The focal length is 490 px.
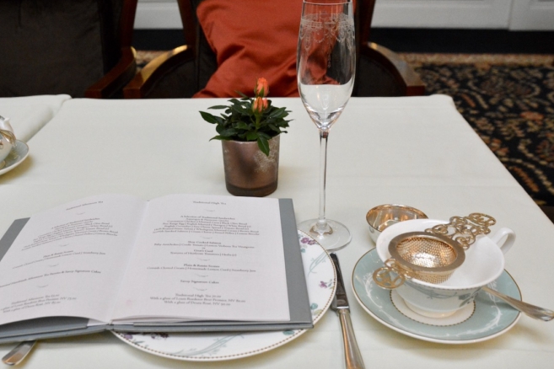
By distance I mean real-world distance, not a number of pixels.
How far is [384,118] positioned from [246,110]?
0.36 meters

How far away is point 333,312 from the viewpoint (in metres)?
0.46

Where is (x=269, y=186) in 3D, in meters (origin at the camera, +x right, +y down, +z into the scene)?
(-0.01, 0.00, 0.66)

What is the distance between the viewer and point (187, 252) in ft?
1.58

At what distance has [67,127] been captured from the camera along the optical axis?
2.84 feet

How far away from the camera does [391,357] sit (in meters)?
0.41

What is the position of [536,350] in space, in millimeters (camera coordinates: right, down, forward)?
(214, 136, 412)

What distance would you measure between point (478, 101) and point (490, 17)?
4.80 feet

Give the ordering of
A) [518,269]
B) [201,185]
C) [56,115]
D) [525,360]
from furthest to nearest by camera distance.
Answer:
[56,115] → [201,185] → [518,269] → [525,360]

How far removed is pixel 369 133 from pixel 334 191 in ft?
0.69

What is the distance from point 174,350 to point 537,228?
43cm

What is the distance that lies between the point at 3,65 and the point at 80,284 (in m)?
1.35

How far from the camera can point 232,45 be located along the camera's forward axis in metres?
1.33

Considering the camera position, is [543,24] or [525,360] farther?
[543,24]

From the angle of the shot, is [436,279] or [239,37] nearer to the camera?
[436,279]

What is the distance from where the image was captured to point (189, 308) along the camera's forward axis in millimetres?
414

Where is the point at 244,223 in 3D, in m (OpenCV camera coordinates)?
(-0.04, 0.04, 0.54)

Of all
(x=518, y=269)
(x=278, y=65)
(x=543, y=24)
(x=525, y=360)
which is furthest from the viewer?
(x=543, y=24)

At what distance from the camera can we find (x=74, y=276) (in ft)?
1.46

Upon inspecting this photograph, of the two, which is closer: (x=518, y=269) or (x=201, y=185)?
(x=518, y=269)

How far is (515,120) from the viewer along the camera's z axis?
2.25m

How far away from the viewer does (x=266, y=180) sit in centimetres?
65

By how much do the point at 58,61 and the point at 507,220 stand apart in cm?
139
